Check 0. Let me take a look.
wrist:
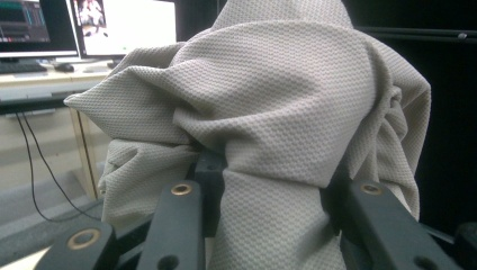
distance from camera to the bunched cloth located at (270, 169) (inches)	3
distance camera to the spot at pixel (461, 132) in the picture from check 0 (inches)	34
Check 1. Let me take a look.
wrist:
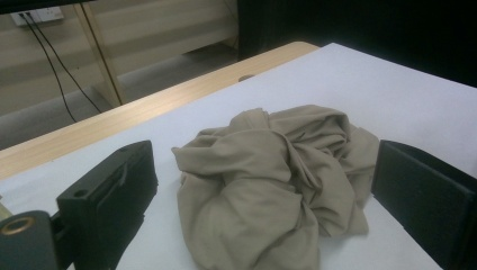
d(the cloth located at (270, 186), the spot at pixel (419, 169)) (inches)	5
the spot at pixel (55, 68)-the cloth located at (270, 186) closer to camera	cloth located at (270, 186)
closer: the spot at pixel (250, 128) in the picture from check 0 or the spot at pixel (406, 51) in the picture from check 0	spot at pixel (250, 128) in the picture from check 0
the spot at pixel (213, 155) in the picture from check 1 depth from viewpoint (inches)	9
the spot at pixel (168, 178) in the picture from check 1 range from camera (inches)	11
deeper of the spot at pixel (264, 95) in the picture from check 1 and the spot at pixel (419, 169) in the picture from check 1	spot at pixel (264, 95) in the picture from check 1
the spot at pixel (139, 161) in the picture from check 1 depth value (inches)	3
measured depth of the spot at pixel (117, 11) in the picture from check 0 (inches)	55
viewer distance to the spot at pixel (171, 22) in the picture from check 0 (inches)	64
